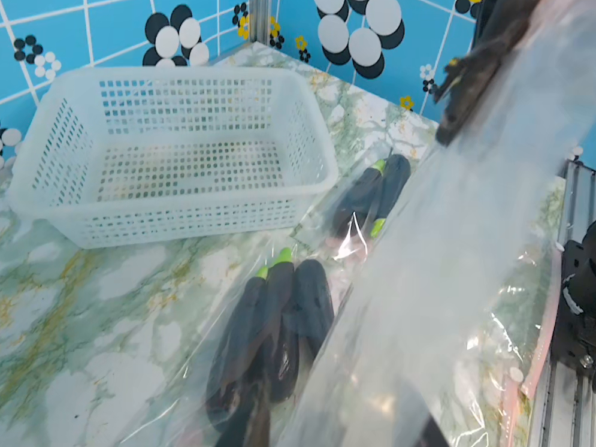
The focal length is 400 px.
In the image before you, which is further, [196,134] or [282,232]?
[196,134]

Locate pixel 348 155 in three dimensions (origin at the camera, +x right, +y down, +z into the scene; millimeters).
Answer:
(90, -113, 683)

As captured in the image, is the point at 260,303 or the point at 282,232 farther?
the point at 282,232

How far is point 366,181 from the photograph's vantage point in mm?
603

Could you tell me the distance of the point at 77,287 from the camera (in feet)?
1.601

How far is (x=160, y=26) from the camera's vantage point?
2.378 feet

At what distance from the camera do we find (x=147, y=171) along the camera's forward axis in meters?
0.612

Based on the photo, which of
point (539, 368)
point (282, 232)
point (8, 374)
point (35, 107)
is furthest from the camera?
point (35, 107)

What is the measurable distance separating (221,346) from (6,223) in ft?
1.066

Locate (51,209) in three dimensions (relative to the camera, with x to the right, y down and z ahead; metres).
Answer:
(-0.245, -0.016, 0.421)

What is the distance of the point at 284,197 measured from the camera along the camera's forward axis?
48.1 centimetres

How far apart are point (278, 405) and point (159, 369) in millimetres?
128

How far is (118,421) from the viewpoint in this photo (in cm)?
40.8

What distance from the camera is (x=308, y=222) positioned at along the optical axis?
582 mm

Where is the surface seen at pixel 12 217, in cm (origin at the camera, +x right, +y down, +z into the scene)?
(-35.8, -1.1, 53.6)

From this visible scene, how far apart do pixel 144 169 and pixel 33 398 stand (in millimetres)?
303

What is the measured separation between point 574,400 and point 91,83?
2.353ft

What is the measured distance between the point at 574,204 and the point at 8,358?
2.639 feet

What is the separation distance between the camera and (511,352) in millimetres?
483

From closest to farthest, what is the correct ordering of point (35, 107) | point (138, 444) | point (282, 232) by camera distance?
point (138, 444), point (282, 232), point (35, 107)

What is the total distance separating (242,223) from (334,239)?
0.426 feet

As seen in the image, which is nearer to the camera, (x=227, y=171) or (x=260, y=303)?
(x=260, y=303)

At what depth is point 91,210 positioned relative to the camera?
0.433 m
